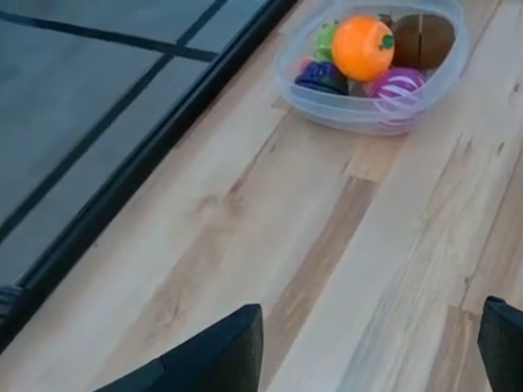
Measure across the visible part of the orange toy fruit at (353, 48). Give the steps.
True size: about 5.4 cm
Edges: (332, 48), (393, 48)
Apparent size = 393 - 332 = 61 px
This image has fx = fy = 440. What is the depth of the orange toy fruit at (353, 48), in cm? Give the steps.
Depth = focal length * true size / apparent size = 440 * 5.4 / 61 = 39.0 cm
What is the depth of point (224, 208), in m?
0.400
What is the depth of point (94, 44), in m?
2.252
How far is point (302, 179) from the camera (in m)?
0.400
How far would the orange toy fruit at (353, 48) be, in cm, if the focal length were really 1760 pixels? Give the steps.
Depth = focal length * true size / apparent size = 1760 * 5.4 / 61 = 155.8 cm
